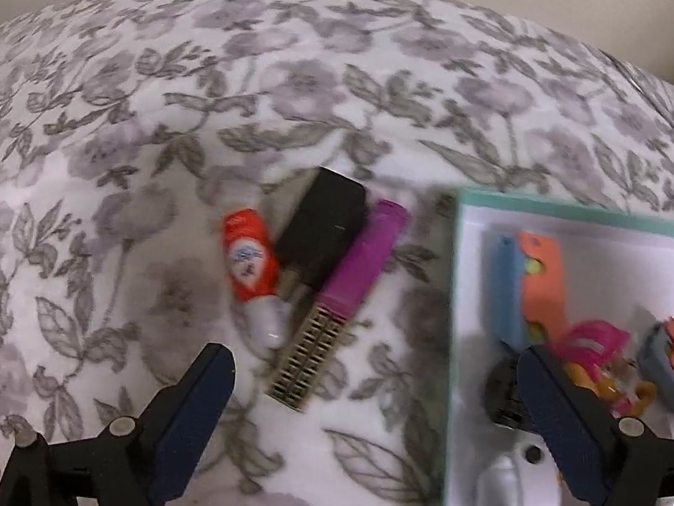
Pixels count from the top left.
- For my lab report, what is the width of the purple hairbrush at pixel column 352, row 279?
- 1.9 centimetres
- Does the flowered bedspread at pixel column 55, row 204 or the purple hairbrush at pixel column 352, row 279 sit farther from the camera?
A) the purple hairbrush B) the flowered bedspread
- B
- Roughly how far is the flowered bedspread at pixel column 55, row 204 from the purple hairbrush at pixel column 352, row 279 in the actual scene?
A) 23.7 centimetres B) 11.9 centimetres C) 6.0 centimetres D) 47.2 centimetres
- A
